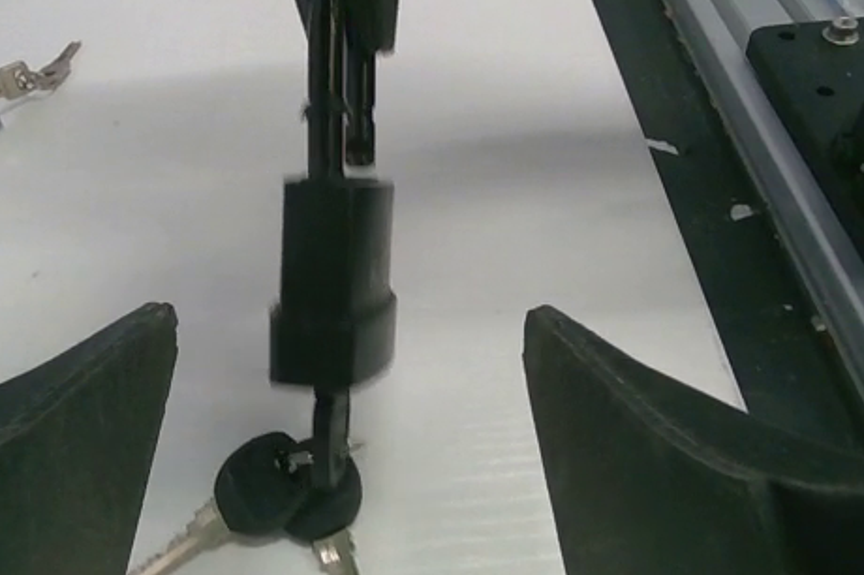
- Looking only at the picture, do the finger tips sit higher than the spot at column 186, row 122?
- no
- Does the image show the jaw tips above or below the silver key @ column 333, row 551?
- above
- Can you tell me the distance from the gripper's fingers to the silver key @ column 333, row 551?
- 8.8 cm
